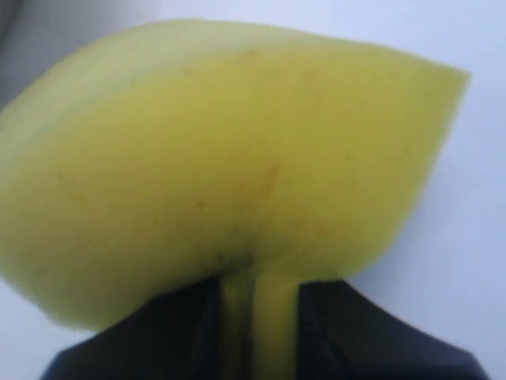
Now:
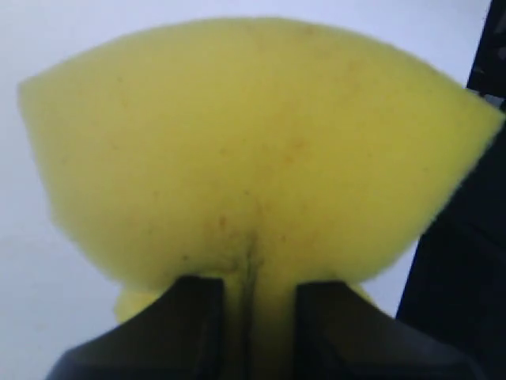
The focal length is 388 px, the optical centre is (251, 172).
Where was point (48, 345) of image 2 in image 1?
out of view
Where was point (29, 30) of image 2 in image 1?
out of view
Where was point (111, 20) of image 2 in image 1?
out of view
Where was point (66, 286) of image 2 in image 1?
out of view
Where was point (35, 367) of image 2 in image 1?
out of view
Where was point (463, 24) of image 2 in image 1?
out of view
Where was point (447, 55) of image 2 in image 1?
out of view
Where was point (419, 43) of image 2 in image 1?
out of view
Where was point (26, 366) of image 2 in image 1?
out of view
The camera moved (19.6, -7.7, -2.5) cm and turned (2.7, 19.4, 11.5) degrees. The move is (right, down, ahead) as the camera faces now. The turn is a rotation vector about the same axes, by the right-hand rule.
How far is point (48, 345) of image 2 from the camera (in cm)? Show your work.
Match in image 1: out of view, so can't triangulate
Estimated depth ≈ 18.1 cm
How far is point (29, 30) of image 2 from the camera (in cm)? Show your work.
Match in image 1: out of view, so can't triangulate
Estimated depth ≈ 16.5 cm
